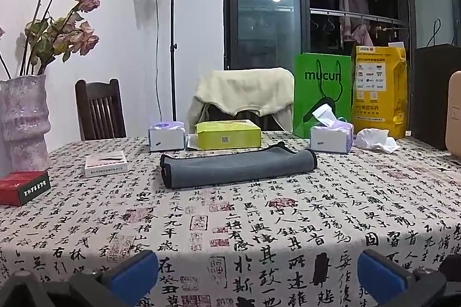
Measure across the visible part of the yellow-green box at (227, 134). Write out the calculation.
Physical size ≈ 17.5 cm
Edges: (195, 136), (260, 133)
Size in pixels = √((260 − 195)² + (136 − 133)²) = 65 px
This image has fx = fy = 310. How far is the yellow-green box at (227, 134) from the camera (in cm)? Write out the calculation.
Depth = focal length × physical size / size in pixels = 310 × 17.5 / 65 = 83.5 cm
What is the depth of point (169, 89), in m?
2.02
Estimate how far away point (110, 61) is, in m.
1.42
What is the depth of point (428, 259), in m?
0.38
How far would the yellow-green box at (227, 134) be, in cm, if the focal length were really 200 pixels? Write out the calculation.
Depth = focal length × physical size / size in pixels = 200 × 17.5 / 65 = 53.8 cm
